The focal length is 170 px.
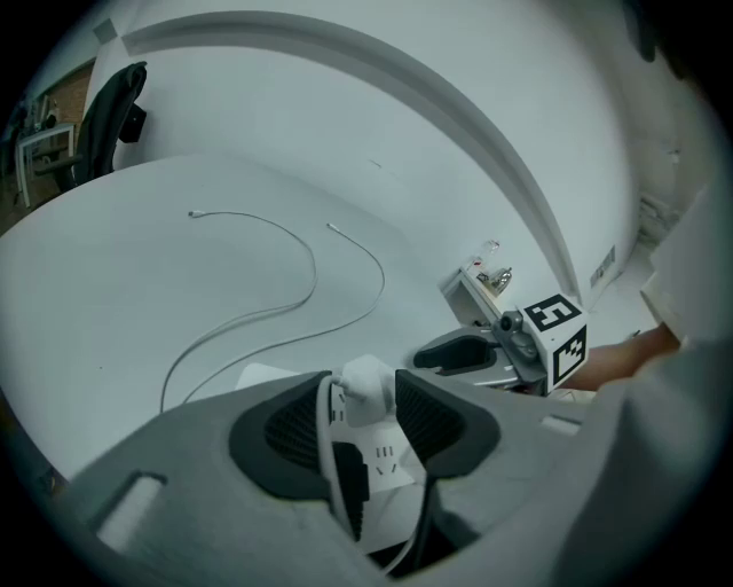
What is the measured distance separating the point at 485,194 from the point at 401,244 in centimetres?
74.8

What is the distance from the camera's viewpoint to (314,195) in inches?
24.96

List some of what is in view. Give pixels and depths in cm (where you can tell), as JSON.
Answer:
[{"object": "small white box", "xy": [469, 300], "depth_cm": 128.7}, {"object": "strip", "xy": [384, 466]}, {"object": "white charger", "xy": [370, 380]}, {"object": "dark chair", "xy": [116, 116]}]

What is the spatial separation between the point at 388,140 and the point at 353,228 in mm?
612

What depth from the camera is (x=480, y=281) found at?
1215 mm

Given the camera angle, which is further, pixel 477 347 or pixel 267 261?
pixel 267 261

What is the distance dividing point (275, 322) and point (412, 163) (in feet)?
3.308

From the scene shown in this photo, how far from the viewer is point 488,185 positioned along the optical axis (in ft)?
2.753

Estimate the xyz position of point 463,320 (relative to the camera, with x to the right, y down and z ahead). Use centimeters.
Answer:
(88.0, 26.7, 142.7)

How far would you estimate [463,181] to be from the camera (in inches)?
33.00

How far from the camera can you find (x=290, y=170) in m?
0.770

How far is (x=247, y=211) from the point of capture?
12.24 inches

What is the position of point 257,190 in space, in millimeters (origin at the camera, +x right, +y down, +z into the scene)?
(-313, -289, 409)

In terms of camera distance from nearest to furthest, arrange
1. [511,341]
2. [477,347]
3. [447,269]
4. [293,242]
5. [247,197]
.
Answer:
[511,341]
[477,347]
[293,242]
[247,197]
[447,269]

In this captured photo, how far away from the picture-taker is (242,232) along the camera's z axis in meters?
0.256

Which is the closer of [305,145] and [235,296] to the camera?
[235,296]

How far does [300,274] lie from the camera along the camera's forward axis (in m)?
0.260

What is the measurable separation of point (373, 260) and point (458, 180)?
86.6cm
